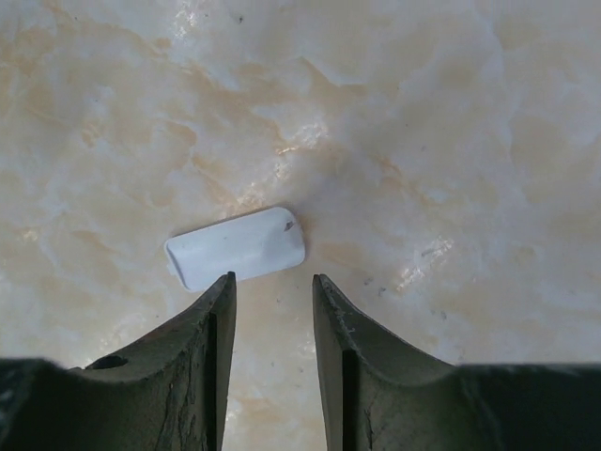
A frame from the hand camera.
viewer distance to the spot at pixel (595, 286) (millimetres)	162
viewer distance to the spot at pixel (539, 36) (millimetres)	143
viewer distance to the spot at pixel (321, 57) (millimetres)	155
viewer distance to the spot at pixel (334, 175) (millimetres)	165
